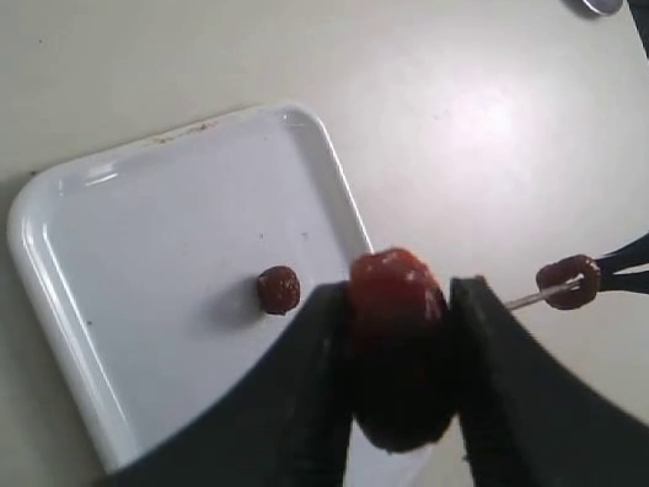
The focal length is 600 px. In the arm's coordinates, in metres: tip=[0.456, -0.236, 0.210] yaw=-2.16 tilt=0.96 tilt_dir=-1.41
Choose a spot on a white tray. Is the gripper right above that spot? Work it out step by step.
White tray: pixel (148, 205)
Where the gripper would land: (25, 313)
Error right in the picture ~ 0.050 m
Error up in the picture ~ 0.055 m
Picture right, in the arm's axes = (cos(yaw), sin(yaw)) = (cos(-2.16), sin(-2.16)) = (-0.556, -0.831)
Picture up, in the arm's axes = (-sin(yaw), cos(yaw)) = (0.831, -0.556)
Move = error right * picture right + error up * picture up = 0.050 * (-0.556, -0.831) + 0.055 * (0.831, -0.556) = (0.018, -0.072) m
Target = tip + move = (0.456, -0.236) + (0.018, -0.072) = (0.474, -0.308) m
Distance to move = sqrt(0.018**2 + (-0.072)**2) = 0.074 m
Lined up (within 0.02 m)? 0.074 >= 0.02, so no
